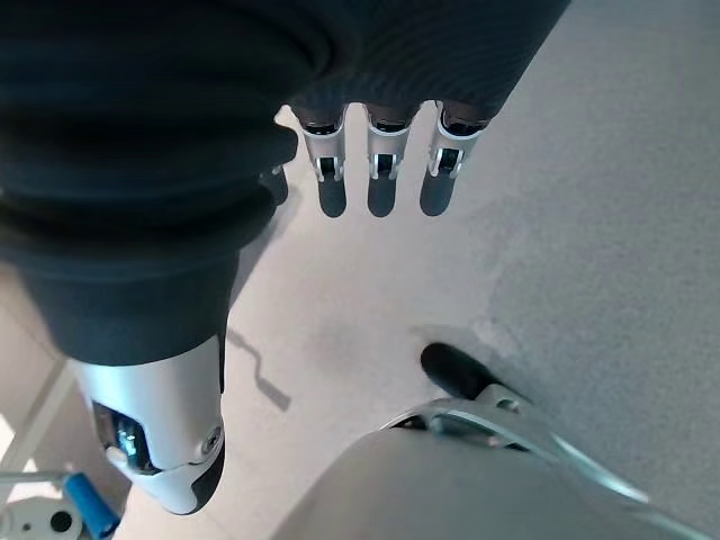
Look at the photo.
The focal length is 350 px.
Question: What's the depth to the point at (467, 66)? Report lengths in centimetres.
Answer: Maybe 11.9 centimetres.

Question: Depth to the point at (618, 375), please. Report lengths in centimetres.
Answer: Approximately 51.3 centimetres.

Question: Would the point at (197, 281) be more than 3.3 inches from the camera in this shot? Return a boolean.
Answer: True

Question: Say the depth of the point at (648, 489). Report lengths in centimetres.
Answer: 47.5 centimetres.

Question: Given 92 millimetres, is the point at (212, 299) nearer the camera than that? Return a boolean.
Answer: False

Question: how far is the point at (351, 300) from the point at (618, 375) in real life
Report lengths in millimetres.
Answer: I get 422 millimetres.

